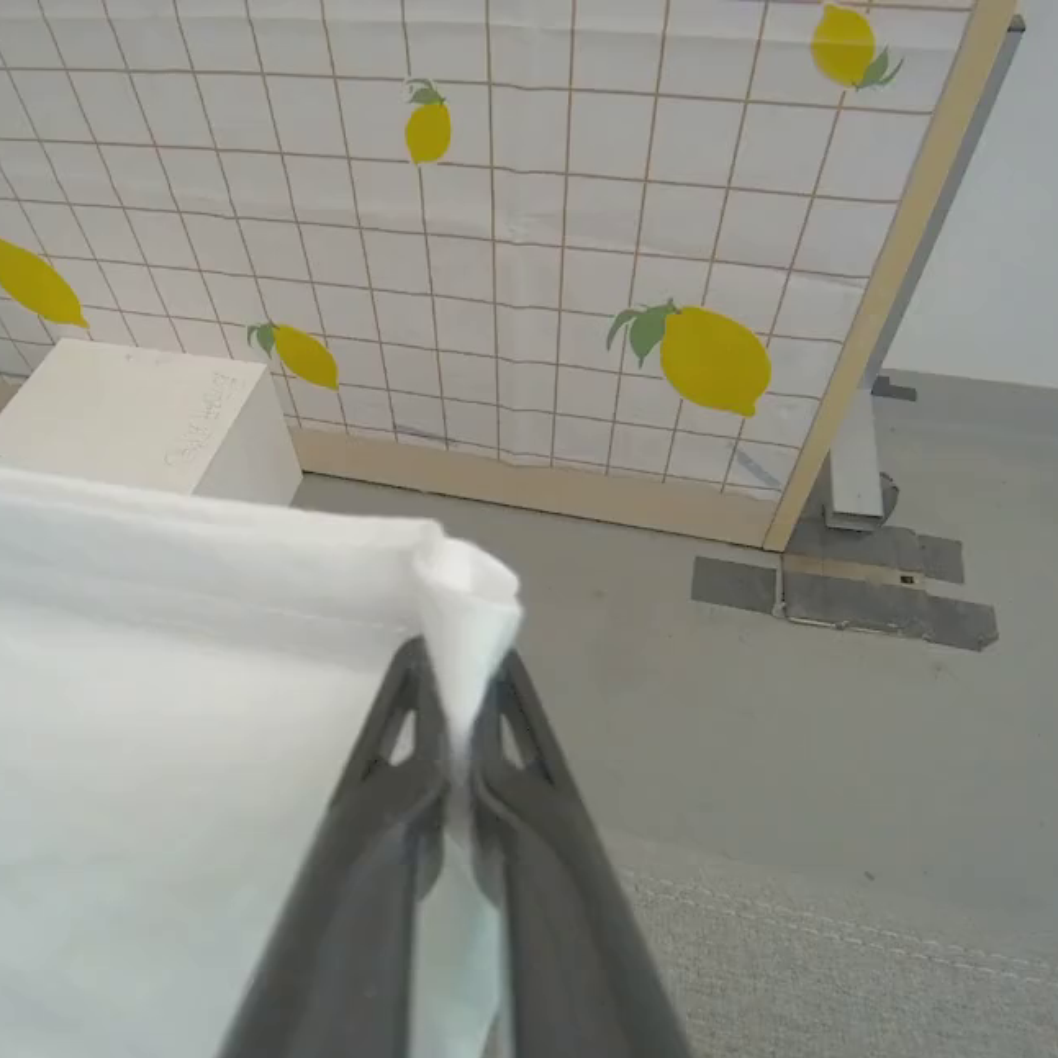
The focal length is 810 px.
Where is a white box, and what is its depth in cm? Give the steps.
Position in the image: (130, 415)
Opposite edges: (9, 401), (288, 436)
Size in pixels = sqrt((288 - 9)^2 + (436 - 401)^2) = 281 px
Real size: about 25.3 cm
Depth = focal length * real size / size in pixels = 810 * 25.3 / 281 = 72.9 cm
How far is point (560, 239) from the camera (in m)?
0.546
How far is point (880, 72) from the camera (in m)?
0.414
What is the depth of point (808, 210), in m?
0.481
